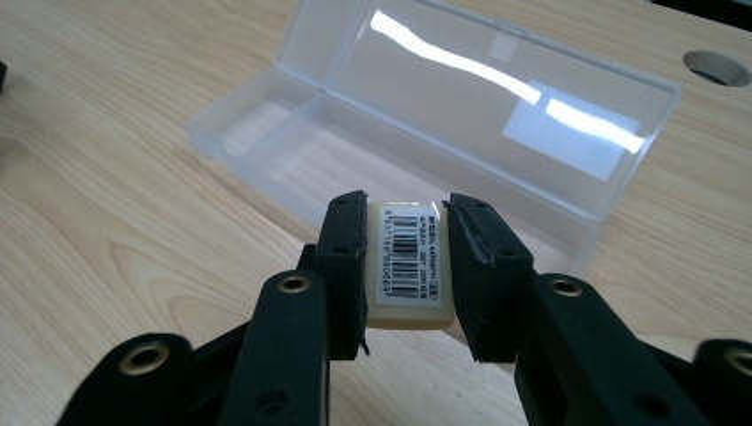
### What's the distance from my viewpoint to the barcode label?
0.094 m.

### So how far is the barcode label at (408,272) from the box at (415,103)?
0.150 m.

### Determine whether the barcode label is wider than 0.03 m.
No.

